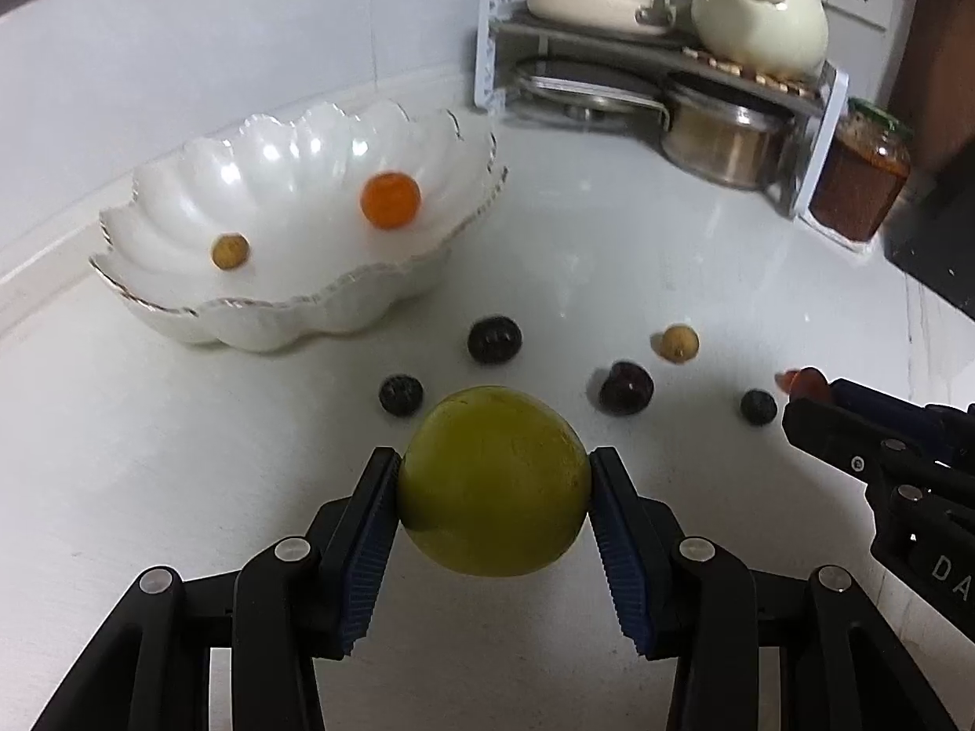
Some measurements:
Does the large green round fruit seen at (x=496, y=473) surpass 8cm in width? Reply YES or NO.
NO
Let me know the depth of the white scalloped bowl seen at (x=226, y=179). [cm]
34.8
Can you tell how far the large green round fruit seen at (x=496, y=473) is from the camera? [cm]
9.7
